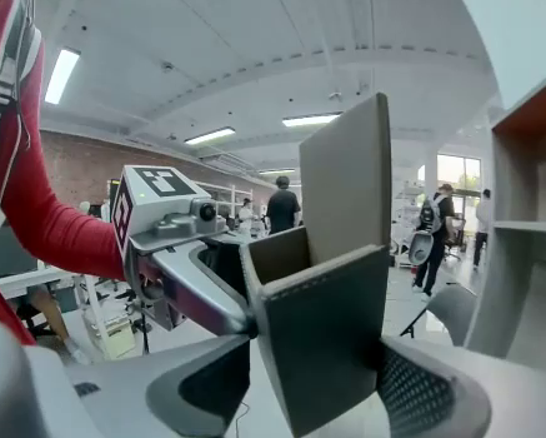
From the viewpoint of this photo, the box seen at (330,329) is 3 inches away.
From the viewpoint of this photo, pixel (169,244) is 6 inches away.
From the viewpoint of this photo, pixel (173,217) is 7 inches away.
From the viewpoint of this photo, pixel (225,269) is 7 inches away.
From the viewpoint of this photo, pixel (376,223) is 3 inches away.
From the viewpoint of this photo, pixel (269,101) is 111 inches away.
